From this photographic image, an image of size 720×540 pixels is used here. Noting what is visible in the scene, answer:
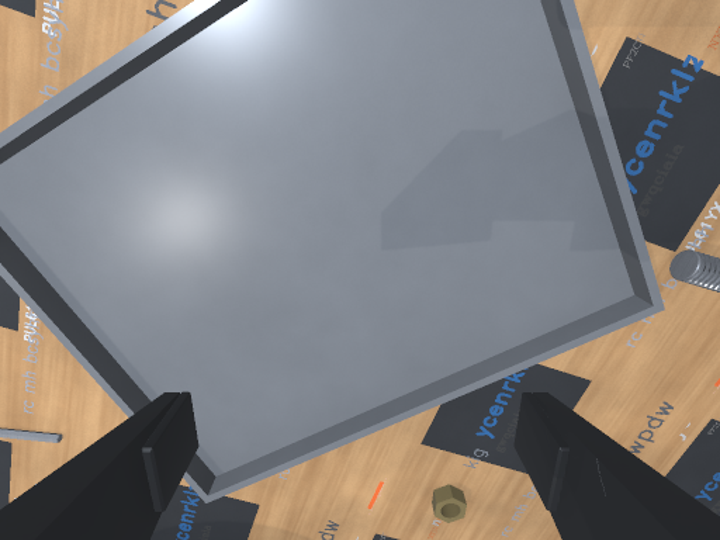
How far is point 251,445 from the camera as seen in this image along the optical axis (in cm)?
23.6

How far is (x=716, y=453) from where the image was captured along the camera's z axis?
0.791 ft

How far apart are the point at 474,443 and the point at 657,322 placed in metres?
0.124

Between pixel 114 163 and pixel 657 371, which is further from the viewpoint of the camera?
pixel 657 371

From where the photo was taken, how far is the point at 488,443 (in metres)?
0.239

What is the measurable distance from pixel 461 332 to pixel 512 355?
29 millimetres

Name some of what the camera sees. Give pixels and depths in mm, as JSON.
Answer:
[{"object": "nut", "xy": [450, 509], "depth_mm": 251}, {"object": "tray", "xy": [324, 217], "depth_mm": 188}]

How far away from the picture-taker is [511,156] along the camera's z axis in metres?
0.179

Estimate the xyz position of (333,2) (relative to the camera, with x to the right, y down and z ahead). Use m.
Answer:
(-0.011, -0.110, 0.158)

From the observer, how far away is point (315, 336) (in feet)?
0.691

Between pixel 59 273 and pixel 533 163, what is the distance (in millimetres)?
242

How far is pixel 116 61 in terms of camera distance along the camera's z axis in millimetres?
153

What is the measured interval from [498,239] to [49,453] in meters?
0.298

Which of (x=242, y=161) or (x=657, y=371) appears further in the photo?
(x=657, y=371)

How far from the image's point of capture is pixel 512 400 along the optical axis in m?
0.228

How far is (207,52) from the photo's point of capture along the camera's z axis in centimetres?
16.5

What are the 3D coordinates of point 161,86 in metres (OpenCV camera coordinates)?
(-0.087, -0.080, 0.169)
